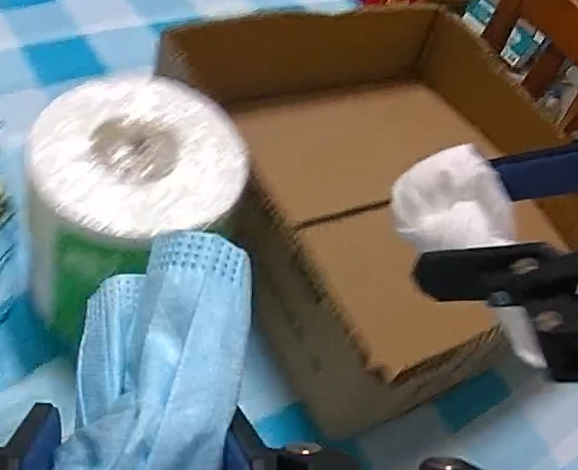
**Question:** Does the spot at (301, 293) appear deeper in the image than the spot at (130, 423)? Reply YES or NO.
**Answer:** YES.

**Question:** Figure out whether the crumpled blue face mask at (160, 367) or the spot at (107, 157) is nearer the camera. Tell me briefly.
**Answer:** The nearer one is the crumpled blue face mask at (160, 367).

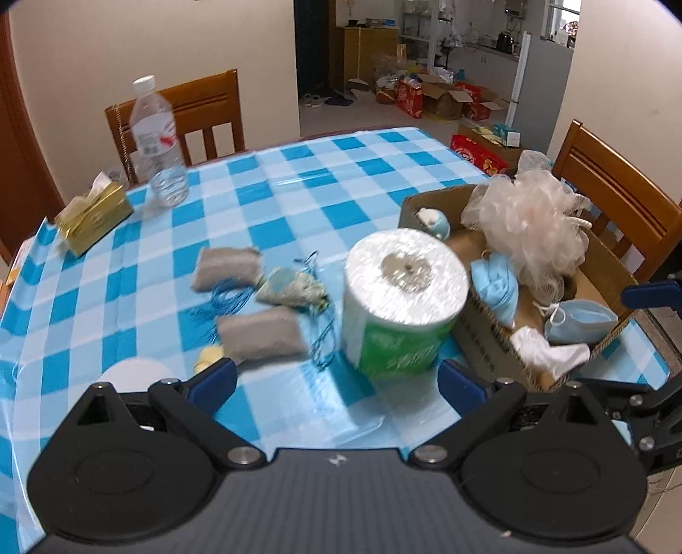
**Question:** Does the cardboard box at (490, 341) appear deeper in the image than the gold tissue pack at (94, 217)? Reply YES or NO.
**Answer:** NO.

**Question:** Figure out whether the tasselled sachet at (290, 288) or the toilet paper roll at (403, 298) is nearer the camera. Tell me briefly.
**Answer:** The nearer one is the toilet paper roll.

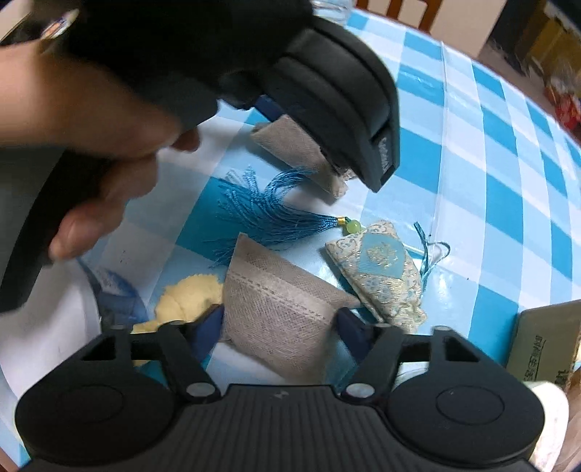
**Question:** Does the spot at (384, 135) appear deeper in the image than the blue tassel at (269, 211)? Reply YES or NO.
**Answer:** NO.

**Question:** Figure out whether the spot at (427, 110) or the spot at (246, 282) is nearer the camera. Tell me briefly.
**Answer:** The nearer one is the spot at (246, 282).

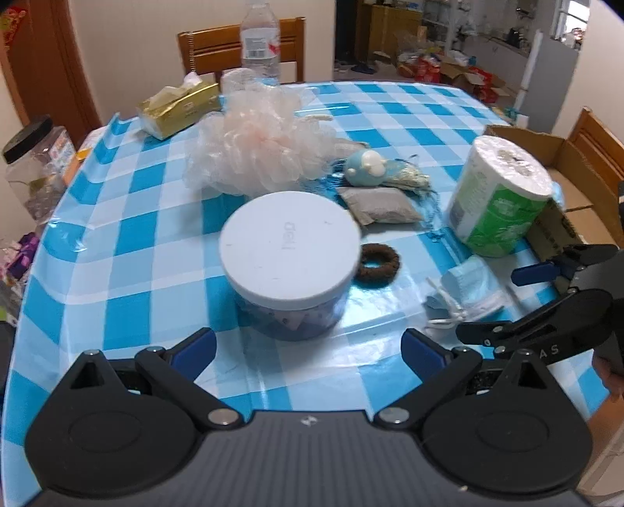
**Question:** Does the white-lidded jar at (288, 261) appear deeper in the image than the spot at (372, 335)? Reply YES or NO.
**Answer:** NO.

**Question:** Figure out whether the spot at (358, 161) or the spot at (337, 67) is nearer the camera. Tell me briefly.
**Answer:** The nearer one is the spot at (358, 161).

